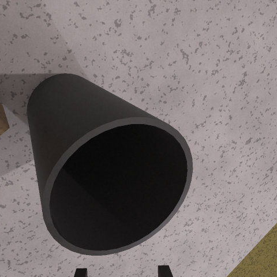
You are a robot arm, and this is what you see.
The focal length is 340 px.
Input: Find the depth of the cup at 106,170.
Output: Measured from the camera, the cup at 106,170 is 20.6 centimeters away.
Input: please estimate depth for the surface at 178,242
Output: The surface at 178,242 sits 34.6 centimeters from the camera.
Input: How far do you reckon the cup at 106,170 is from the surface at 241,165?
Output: The actual distance between the cup at 106,170 and the surface at 241,165 is close to 17.7 centimeters.
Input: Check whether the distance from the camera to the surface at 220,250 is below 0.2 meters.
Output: no
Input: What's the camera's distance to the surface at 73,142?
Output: Seen from the camera, the surface at 73,142 lies at a depth of 12.7 centimeters.
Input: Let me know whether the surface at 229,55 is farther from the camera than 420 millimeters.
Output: no
